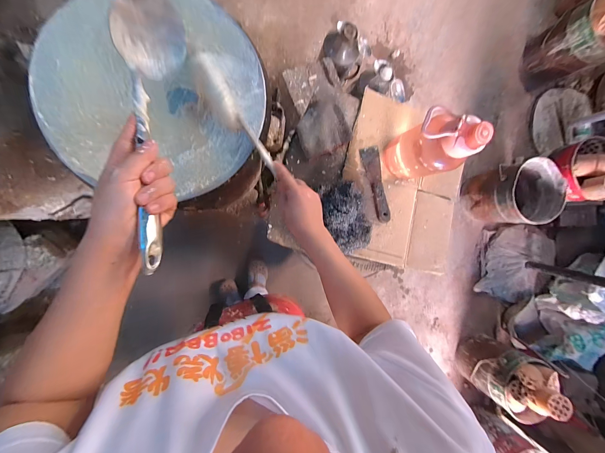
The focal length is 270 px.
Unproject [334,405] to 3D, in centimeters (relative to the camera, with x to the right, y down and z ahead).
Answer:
(2.8, 15.6, 23.7)

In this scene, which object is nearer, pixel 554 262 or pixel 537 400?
pixel 537 400

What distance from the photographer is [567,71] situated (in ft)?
5.025

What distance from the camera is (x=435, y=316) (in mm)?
1530

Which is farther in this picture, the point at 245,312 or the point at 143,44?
the point at 245,312

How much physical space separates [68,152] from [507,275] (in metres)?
1.907

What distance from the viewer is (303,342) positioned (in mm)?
315

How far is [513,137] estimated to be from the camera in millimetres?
1624

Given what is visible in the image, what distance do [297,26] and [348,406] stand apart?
5.299 ft

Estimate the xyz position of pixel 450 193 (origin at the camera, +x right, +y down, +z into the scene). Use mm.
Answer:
(371, -82, 677)

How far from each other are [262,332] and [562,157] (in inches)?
69.19

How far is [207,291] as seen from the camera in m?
1.289

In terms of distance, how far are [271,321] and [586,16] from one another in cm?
214.1

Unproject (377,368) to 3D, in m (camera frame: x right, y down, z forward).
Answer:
(0.070, 0.133, 0.253)

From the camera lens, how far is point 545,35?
1.539m

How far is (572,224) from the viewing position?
1.569 m

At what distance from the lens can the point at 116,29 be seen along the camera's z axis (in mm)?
320

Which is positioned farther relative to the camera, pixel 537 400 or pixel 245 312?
pixel 537 400

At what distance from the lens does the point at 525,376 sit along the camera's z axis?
119.7cm

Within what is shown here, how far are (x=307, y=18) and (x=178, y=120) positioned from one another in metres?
1.258

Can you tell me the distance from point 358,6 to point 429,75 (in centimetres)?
53.9

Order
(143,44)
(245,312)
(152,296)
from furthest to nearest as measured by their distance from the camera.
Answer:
(152,296) > (245,312) > (143,44)

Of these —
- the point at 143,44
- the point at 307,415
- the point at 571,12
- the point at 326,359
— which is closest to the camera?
the point at 307,415
